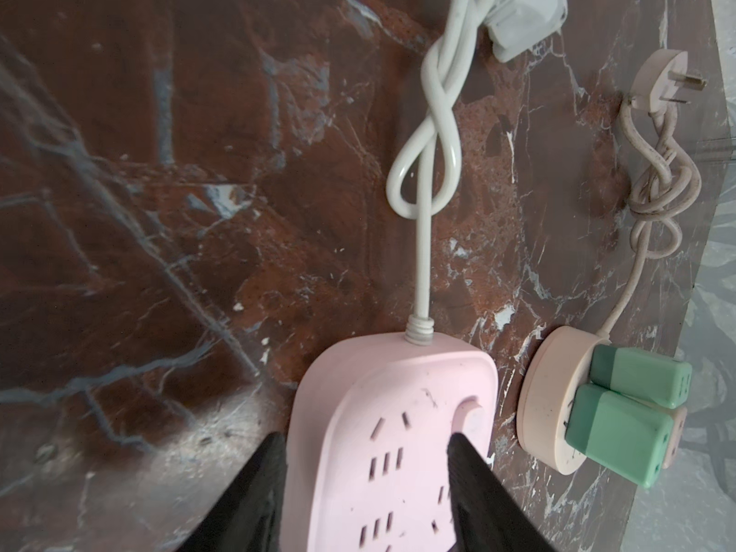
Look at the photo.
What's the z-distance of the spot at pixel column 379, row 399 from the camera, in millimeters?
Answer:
108 mm.
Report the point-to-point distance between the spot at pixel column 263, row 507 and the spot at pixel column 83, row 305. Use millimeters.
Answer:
68 mm.
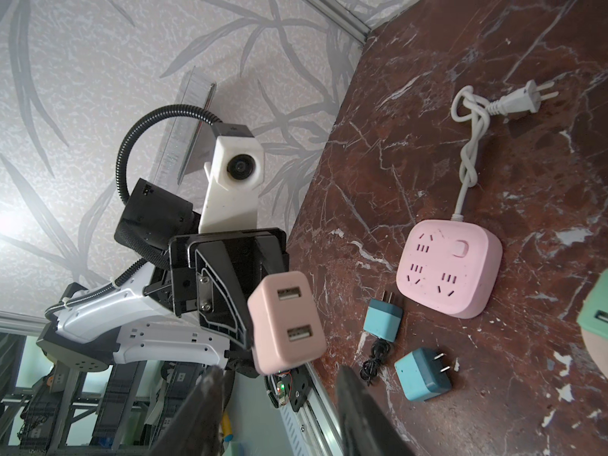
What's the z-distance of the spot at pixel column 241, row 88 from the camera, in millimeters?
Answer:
684 mm.
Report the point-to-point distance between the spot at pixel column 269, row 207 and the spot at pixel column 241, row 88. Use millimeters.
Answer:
321 mm.
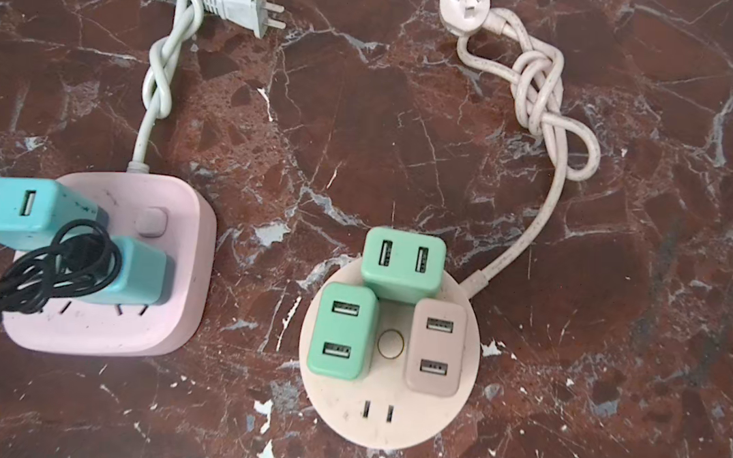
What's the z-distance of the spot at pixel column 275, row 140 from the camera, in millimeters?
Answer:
333 mm.
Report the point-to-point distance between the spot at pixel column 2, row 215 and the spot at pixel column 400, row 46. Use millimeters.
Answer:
254 mm.
